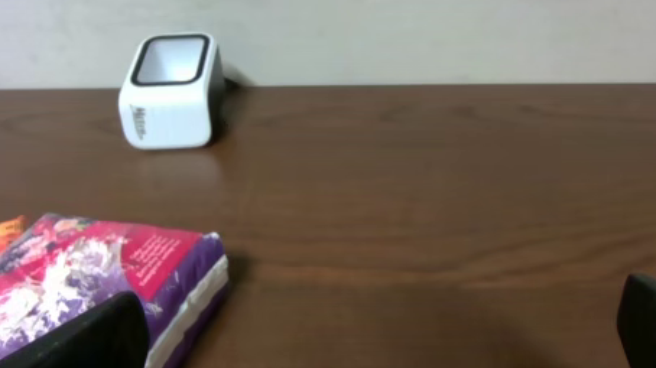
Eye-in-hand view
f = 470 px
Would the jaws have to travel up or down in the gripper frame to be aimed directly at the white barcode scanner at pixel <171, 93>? Move the gripper down.
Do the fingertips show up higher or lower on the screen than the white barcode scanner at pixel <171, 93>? In the picture, the fingertips appear lower than the white barcode scanner at pixel <171, 93>.
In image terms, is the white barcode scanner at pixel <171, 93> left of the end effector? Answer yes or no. yes
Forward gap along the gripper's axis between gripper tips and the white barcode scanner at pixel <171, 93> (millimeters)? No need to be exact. Around 367 mm forward.
